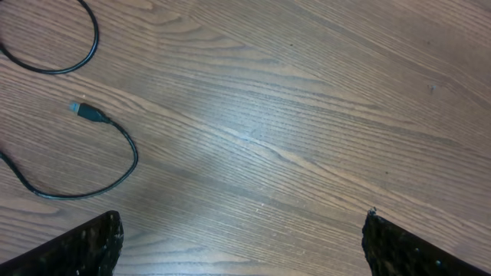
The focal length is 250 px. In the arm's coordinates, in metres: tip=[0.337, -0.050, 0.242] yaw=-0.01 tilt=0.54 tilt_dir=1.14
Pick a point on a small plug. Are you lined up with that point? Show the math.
Small plug: pixel (86, 110)
Spot straight below the gripper: (201, 169)
Error right in the image ≈ -0.139 m
Error up in the image ≈ 0.073 m
Image right, in the arm's axes = (cos(yaw), sin(yaw)) = (cos(-0.01), sin(-0.01)) = (1.000, -0.010)
Image up, in the arm's axes = (-sin(yaw), cos(yaw)) = (0.010, 1.000)
Move = error right × image right + error up × image up = -0.139 × (1.000, -0.010) + 0.073 × (0.010, 1.000) = (-0.138, 0.074) m
Goal = tip + move = (0.337, -0.050) + (-0.138, 0.074) = (0.199, 0.024) m
Distance to move = √((-0.138)² + 0.074²) = 0.157 m
Lined up (within 0.02 m)? 0.157 ≥ 0.02, so no
